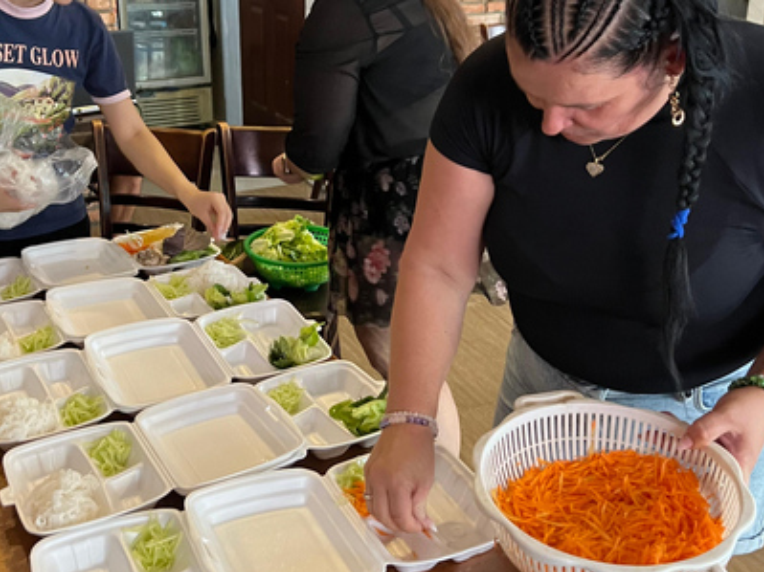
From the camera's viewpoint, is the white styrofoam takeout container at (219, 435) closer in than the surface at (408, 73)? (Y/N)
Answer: Y
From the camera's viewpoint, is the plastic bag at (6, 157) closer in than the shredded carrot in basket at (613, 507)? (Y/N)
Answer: N
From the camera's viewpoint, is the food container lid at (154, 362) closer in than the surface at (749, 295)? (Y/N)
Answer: N
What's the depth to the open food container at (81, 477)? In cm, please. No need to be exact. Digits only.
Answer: 177
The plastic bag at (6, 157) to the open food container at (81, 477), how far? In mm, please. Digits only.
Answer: 665
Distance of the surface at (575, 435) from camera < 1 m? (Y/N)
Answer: N
